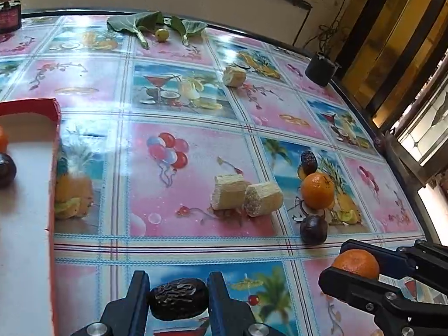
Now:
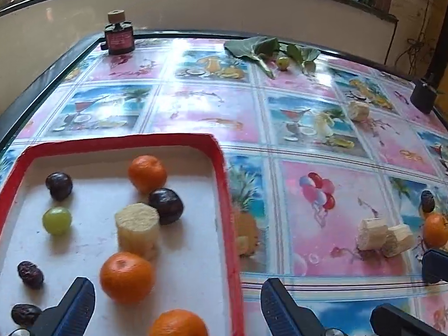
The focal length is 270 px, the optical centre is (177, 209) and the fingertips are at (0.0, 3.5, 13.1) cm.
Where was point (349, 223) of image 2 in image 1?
[203, 182]
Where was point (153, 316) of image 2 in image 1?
out of view
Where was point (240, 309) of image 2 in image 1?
[52, 271]
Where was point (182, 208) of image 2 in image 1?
[14, 172]
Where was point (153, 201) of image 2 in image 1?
out of view
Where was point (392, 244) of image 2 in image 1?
[255, 202]
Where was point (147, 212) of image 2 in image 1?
out of view
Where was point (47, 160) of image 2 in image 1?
out of view
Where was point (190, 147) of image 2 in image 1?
[35, 114]
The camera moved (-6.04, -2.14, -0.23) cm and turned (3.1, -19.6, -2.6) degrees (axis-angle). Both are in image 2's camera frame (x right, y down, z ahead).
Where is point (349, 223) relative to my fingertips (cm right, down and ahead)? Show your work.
Match in image 1: (203, 182)
Lens distortion: too large to triangulate
Estimated depth ~ 21.4 cm
Right of the camera ~ 16.0 cm
Down from the camera ~ 1.3 cm
Offset = (right, down, depth) - fingertips = (16.0, 1.3, 21.4) - (0.0, 3.5, 13.1) = (16.0, -2.2, 8.3) cm
Between the fingers? no
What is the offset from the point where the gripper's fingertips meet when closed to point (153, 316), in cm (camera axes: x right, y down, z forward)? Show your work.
Match in image 1: out of view, so can't triangulate
Estimated depth ~ 17.5 cm
Right of the camera ~ -1.7 cm
Down from the camera ~ 7.3 cm
Offset = (right, down, depth) - fingertips = (-1.7, 7.3, 17.5) - (0.0, 3.5, 13.1) = (-1.7, 3.8, 4.4) cm
Between the fingers? no
